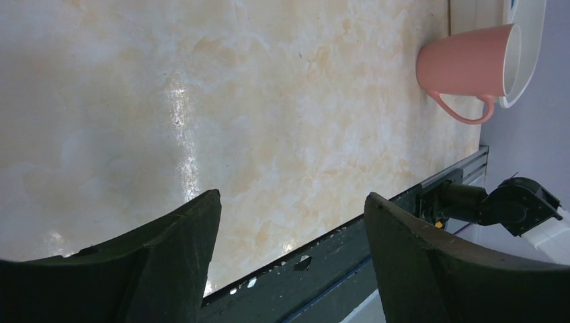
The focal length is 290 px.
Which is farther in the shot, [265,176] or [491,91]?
[491,91]

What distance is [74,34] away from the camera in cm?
14.2

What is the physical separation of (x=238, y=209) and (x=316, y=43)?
0.16 metres

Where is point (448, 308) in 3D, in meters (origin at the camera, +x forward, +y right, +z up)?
(0.070, 0.039, -0.036)

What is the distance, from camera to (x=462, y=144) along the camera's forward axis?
58.5cm

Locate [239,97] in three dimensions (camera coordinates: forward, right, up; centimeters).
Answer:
(21.2, -3.7, 4.6)

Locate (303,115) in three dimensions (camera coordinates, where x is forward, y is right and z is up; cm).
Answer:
(26.0, 1.2, 4.1)

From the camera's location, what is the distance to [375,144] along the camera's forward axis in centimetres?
35.1

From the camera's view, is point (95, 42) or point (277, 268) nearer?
point (95, 42)

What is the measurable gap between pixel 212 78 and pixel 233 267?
14.5cm

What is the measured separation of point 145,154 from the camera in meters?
0.17

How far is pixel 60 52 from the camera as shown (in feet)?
0.46

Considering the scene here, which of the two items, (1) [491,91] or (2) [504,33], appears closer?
(2) [504,33]

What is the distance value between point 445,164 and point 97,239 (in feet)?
1.79

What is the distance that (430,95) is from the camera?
0.41 metres

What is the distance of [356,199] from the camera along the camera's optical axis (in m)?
0.34

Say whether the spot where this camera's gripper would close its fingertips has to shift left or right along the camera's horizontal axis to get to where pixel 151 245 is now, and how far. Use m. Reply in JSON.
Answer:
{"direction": "left", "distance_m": 0.038}

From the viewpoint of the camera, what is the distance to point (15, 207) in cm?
13.6

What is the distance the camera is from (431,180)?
1.609 ft

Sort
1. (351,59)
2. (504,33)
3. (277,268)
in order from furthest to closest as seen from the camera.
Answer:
1. (504,33)
2. (351,59)
3. (277,268)

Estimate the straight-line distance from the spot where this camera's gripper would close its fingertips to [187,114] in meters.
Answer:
0.09

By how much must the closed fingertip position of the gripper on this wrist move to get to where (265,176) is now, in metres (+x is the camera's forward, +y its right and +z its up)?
(0.091, -0.020, 0.007)

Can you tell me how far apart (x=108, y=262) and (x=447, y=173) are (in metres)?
0.58

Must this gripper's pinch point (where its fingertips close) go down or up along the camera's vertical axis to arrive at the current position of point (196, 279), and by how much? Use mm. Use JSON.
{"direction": "down", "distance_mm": 27}

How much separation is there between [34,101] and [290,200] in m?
0.19

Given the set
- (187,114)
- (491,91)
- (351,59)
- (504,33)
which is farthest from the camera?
(491,91)

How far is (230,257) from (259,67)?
0.15 meters
